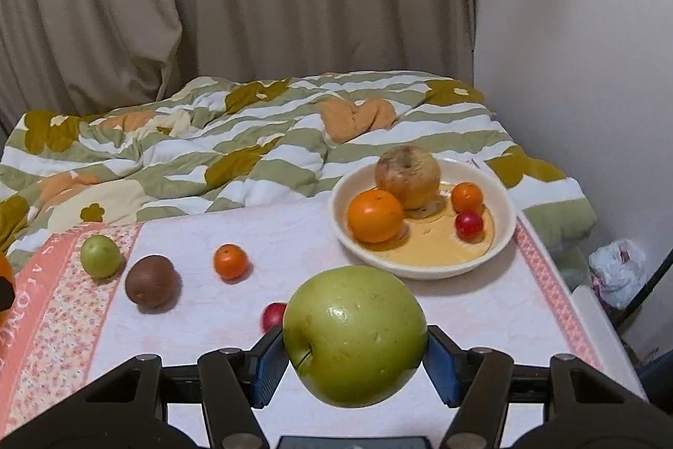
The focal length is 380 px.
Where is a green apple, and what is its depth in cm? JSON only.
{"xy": [354, 328], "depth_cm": 11.4}
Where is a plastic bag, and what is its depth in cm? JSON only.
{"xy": [616, 262], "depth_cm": 69.6}
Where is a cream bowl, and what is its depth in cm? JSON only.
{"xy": [454, 172], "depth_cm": 46.1}
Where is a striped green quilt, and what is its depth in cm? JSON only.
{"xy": [223, 144], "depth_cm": 97.9}
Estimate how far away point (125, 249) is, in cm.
42.7
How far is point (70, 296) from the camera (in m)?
0.37
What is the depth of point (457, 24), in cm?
126.4
